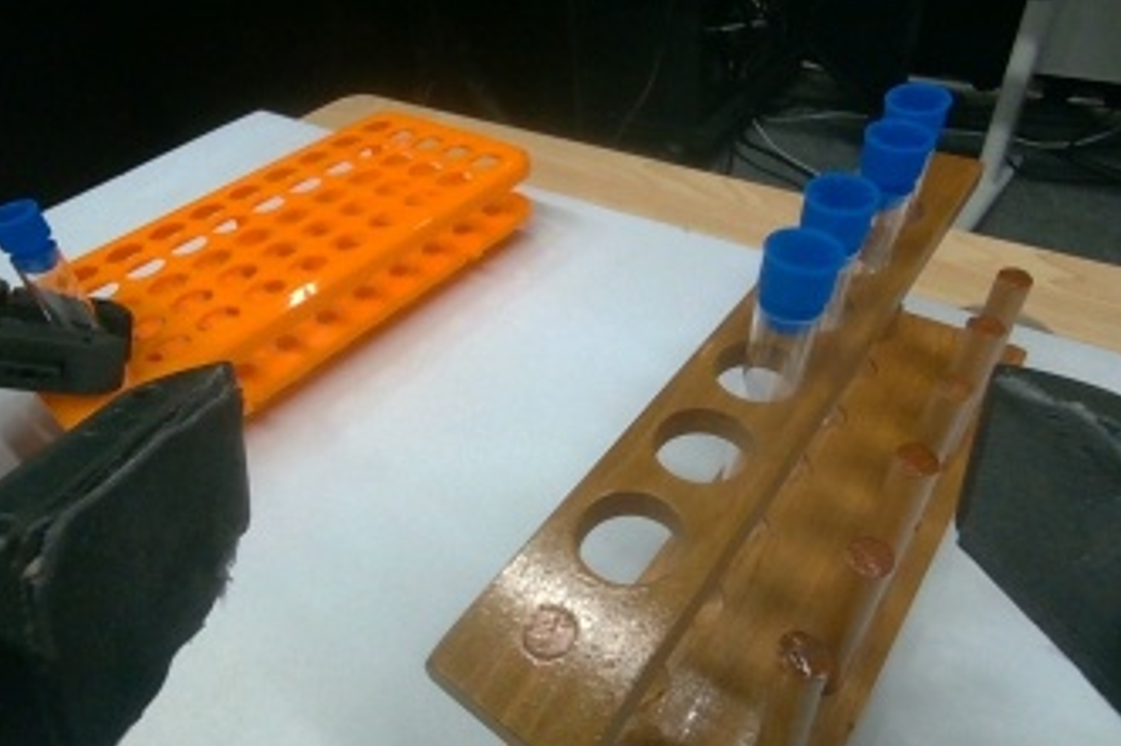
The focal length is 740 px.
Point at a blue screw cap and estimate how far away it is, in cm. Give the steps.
Location: (896, 153)
Edge pixels: (867, 142), (921, 169)
Size in pixels = √((921 - 867)² + (169 - 142)²) = 60 px
Real size ≈ 1.5 cm
Distance from the camera = focal length × real size / size in pixels = 740 × 1.5 / 60 = 18.5 cm
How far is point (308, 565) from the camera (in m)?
0.258
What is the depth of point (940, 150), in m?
1.674
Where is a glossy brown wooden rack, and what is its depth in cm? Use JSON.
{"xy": [717, 656], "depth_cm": 20.1}
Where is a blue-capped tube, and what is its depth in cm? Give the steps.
Location: (18, 224)
Edge pixels: (4, 206), (88, 328)
Size in pixels = √((88 - 4)² + (328 - 206)²) = 148 px
Real size ≈ 4.6 cm
Distance from the camera = focal length × real size / size in pixels = 740 × 4.6 / 148 = 23.0 cm
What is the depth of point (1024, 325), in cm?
33.6
